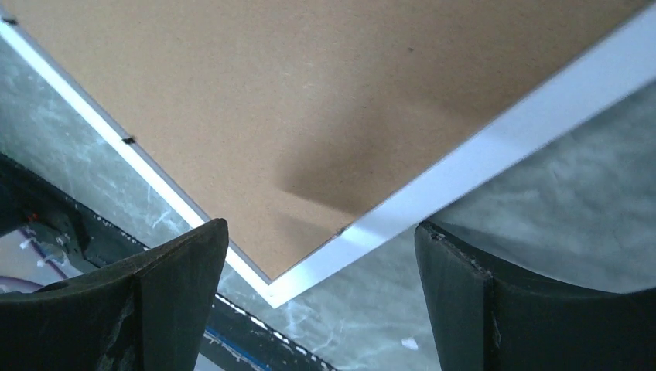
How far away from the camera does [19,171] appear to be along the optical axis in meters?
0.337

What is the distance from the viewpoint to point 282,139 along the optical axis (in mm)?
156

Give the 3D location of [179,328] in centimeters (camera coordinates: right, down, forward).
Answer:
(-4.8, 4.4, 10.2)

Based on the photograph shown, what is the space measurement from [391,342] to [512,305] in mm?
158

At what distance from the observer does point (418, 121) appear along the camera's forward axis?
0.129 meters

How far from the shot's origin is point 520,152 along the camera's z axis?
11.5cm

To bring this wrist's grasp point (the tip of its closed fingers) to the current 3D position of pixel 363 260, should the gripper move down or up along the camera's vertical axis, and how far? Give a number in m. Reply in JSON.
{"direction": "down", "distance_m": 0.023}

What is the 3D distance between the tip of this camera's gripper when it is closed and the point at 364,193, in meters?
0.025

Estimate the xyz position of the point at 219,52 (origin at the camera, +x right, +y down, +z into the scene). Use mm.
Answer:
(-52, -60, 152)

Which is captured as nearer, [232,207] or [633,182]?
[633,182]

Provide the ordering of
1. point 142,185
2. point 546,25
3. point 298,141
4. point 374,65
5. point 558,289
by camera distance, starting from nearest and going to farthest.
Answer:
point 558,289 → point 546,25 → point 374,65 → point 298,141 → point 142,185

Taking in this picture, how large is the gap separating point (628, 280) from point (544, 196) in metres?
0.046

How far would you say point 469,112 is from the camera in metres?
0.119

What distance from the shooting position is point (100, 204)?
297mm

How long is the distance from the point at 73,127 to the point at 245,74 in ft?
0.628

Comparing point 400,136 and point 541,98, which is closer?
point 541,98

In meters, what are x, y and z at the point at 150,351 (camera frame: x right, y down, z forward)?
(-0.048, 0.043, 0.086)

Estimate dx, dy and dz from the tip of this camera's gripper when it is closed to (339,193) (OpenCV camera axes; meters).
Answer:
(0.008, -0.014, 0.012)

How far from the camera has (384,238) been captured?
0.491 ft

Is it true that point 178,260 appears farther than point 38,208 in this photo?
No

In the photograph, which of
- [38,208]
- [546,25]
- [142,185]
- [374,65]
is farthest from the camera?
[38,208]

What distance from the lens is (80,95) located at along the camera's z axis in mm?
204

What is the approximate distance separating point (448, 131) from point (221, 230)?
100 millimetres

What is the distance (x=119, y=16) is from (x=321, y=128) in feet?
0.409

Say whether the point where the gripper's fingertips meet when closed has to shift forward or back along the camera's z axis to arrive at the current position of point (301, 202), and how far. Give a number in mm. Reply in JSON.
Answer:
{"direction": "forward", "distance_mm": 28}

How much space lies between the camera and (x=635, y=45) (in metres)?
0.090
